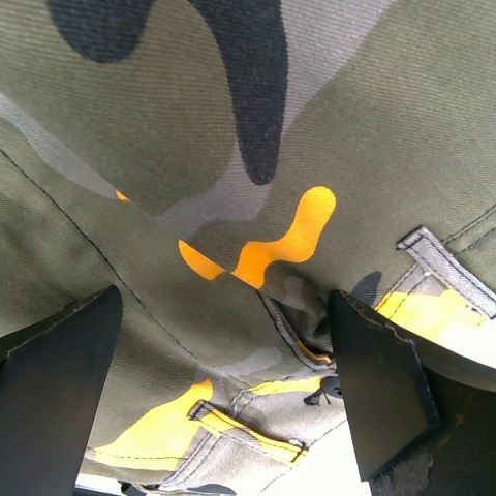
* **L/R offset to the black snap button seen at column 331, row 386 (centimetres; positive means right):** 4
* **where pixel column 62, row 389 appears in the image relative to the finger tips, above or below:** below
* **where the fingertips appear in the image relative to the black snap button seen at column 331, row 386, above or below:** above
